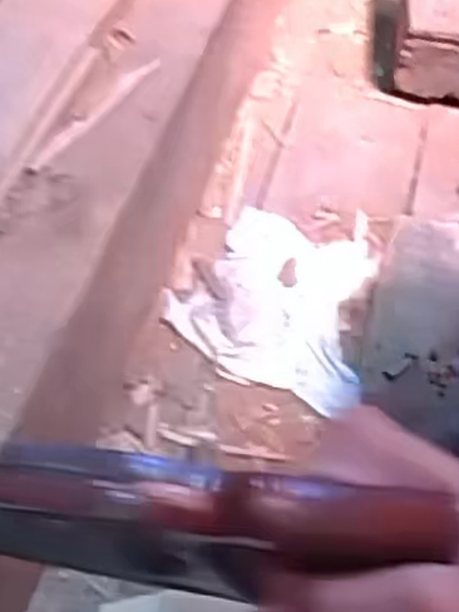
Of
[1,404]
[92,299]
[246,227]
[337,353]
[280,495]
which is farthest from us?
[246,227]

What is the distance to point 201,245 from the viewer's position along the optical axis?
0.634 meters

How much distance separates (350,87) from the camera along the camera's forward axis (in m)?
0.738

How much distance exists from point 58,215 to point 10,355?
9.0 centimetres

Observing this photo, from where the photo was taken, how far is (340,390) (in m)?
0.564

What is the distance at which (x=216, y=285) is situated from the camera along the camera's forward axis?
0.610 meters

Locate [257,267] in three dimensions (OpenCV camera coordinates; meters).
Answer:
(0.020, -0.027, 0.613)

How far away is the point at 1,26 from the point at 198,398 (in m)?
0.281

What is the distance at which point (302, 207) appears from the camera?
65.9cm

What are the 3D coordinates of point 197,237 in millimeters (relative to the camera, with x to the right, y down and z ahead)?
(-23, -50, 637)

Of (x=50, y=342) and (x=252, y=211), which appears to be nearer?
(x=50, y=342)

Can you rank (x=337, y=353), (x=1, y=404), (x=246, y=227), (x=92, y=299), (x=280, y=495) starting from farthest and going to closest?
(x=246, y=227) > (x=337, y=353) > (x=92, y=299) > (x=1, y=404) > (x=280, y=495)

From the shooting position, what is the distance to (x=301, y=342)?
582 millimetres

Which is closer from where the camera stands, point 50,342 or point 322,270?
point 50,342

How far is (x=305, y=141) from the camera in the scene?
0.698 meters

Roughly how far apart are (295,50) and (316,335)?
1.027 feet

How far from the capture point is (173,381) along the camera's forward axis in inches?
22.47

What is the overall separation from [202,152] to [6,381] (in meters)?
0.257

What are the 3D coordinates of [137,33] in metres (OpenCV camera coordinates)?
(-0.063, -0.185, 0.582)

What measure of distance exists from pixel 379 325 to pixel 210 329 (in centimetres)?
11.4

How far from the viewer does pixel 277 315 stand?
1.951 feet

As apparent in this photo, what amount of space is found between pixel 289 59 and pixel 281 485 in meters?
0.560

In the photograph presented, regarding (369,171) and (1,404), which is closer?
(1,404)
